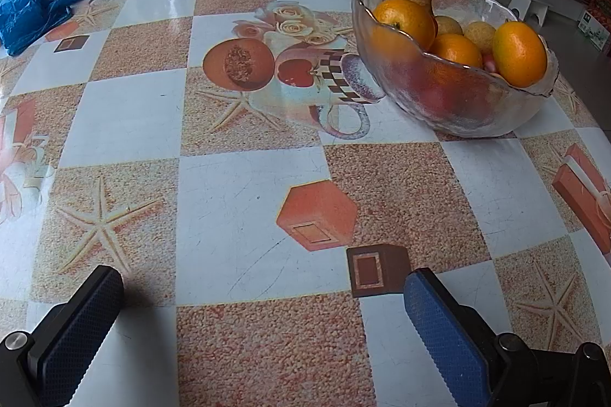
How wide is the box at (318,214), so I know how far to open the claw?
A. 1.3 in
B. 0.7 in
A
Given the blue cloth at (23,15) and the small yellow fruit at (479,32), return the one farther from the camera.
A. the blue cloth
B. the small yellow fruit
A
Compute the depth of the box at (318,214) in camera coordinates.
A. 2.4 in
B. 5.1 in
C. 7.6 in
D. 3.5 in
B
